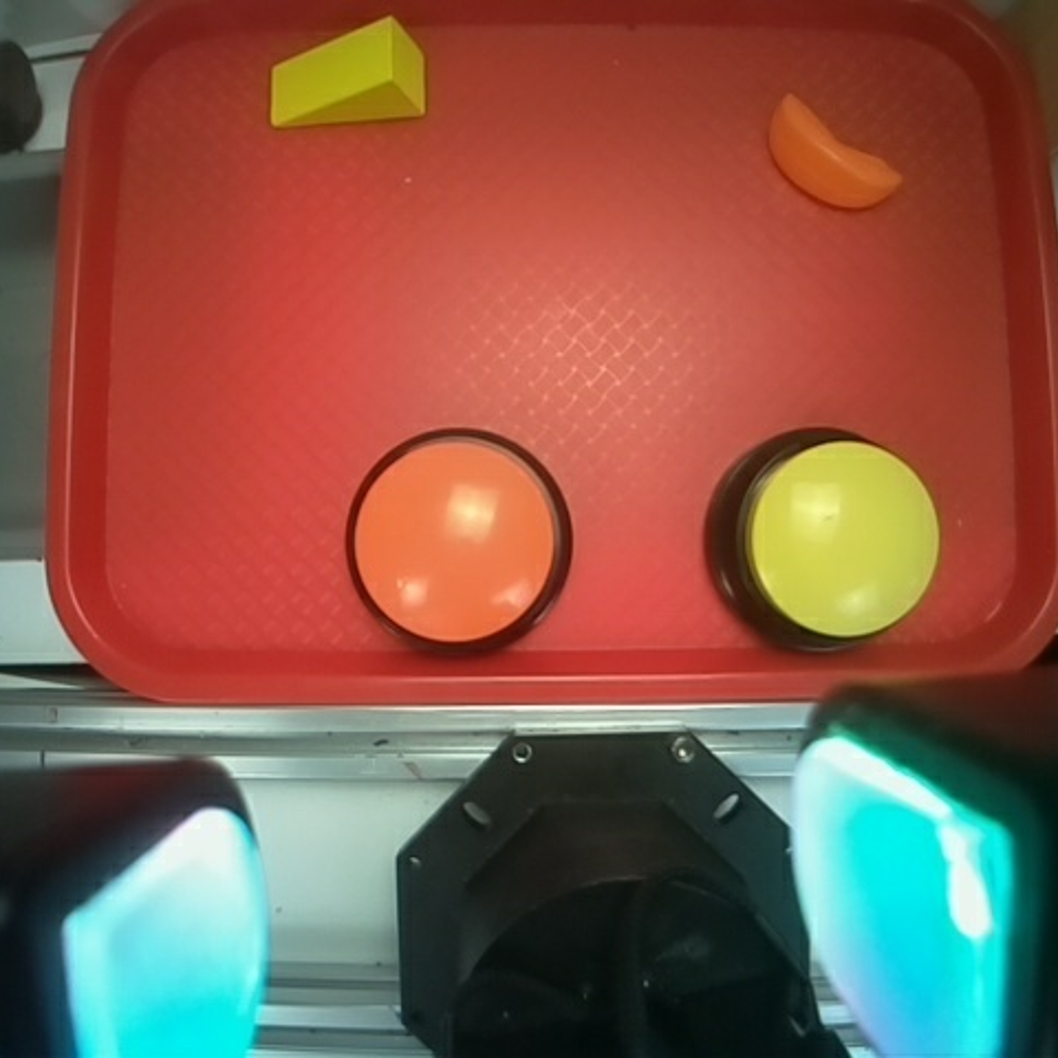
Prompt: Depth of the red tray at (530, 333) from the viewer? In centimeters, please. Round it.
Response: The camera is 29cm from the red tray at (530, 333).

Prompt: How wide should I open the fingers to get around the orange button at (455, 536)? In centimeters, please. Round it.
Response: About 8cm across.

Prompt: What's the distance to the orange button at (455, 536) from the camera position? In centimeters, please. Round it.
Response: That's 25cm.

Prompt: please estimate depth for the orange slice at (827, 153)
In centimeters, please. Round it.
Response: I'd say 28cm.

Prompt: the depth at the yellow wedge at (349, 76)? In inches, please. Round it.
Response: Estimated at 11in.

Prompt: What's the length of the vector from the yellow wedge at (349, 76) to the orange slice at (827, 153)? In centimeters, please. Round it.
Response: Roughly 20cm in a straight line.

